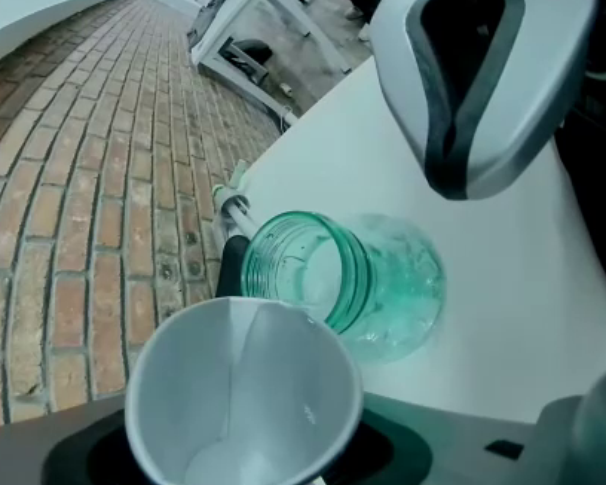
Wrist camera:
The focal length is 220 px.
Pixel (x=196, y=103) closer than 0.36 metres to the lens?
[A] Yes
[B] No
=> B
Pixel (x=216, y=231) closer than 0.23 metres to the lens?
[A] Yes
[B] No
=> B
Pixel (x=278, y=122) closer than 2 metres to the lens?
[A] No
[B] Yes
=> B
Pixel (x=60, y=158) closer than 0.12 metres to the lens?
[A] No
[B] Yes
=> A
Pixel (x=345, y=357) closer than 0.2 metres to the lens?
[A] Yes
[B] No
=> A
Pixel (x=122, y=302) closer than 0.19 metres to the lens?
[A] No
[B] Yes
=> A
